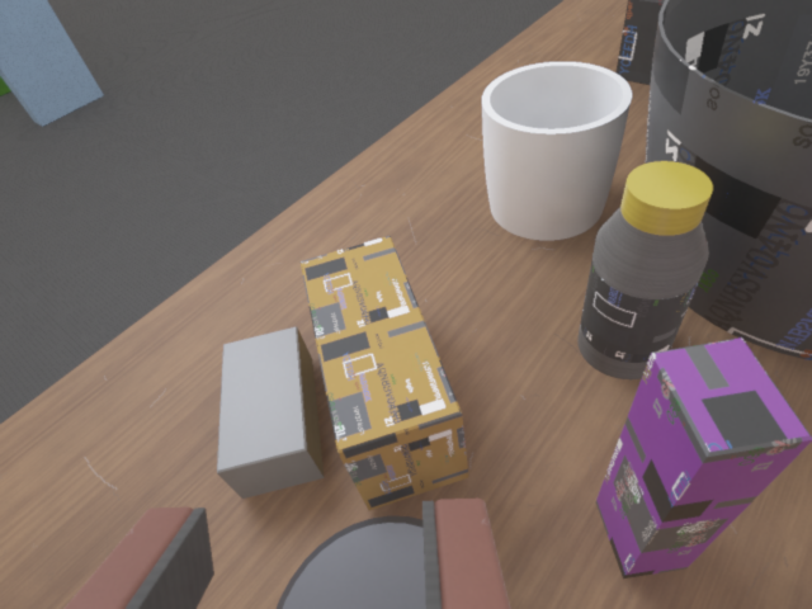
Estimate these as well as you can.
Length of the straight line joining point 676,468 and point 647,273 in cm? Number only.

9.3

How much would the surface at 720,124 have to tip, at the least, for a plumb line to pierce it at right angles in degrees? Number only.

86

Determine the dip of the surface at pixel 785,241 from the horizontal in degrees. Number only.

82

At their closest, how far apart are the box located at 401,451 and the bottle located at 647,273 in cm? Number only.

7.9

